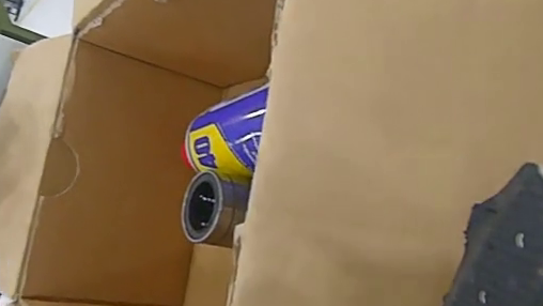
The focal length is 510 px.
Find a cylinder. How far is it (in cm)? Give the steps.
Pixel: (216, 204)
Edges: (206, 243), (220, 177)
Span in the image = √((220 − 206)² + (243 − 177)²) = 67 px
Real span ≈ 4.4 cm
Distance = focal length × real span / span in the image = 510 × 4.4 / 67 = 33.5 cm
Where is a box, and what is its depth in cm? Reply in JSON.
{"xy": [453, 0], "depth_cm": 14.3}
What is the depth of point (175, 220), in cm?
47.8
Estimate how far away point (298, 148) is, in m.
0.16
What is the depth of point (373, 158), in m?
0.15
